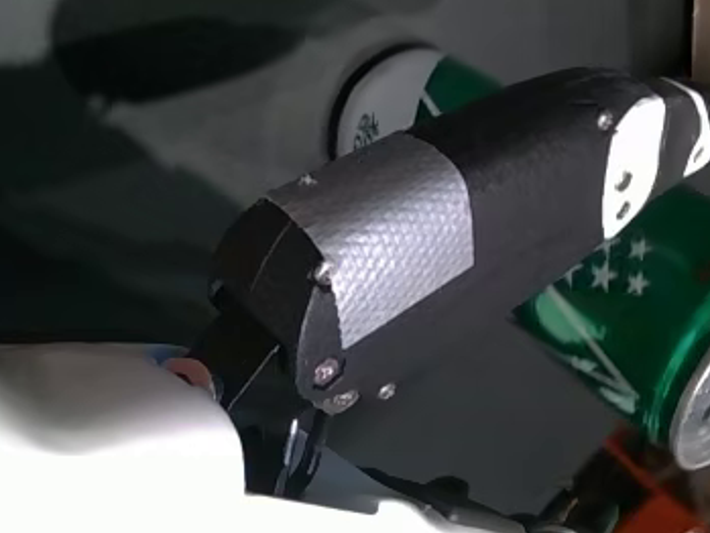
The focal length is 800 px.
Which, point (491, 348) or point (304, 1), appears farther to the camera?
point (491, 348)

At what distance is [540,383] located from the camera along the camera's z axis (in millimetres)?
381

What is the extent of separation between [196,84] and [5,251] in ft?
0.196

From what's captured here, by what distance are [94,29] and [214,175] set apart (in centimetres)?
5.1

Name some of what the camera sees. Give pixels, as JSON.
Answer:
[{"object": "can", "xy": [690, 330]}]

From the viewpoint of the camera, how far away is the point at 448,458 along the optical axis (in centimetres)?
36.8

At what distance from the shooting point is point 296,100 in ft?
0.722

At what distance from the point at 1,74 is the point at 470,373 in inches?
8.87

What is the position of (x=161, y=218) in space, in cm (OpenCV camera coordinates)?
(-5.0, -1.3, 21.7)

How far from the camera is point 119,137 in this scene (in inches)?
7.79

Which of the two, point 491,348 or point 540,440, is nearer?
point 491,348

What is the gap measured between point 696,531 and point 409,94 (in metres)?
1.453

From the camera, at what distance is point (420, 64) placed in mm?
226

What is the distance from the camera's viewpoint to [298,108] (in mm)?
222

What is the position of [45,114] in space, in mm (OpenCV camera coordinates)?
(-69, -34, 185)

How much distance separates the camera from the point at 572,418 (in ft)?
1.380

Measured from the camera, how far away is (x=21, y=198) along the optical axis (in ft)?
0.633

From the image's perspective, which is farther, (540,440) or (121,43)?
(540,440)
